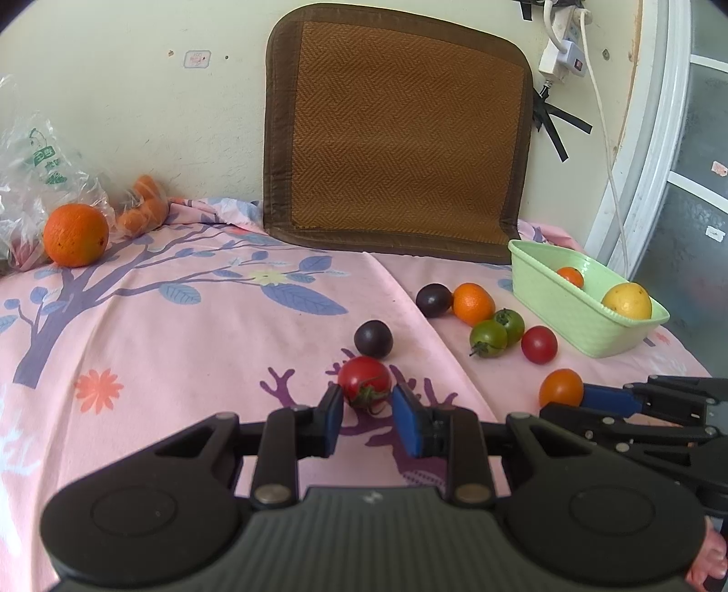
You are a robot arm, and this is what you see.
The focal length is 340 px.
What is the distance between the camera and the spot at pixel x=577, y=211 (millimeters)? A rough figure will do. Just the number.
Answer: 570
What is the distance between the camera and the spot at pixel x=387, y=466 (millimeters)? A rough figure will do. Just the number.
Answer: 147
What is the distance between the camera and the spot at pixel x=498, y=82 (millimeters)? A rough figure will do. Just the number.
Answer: 380
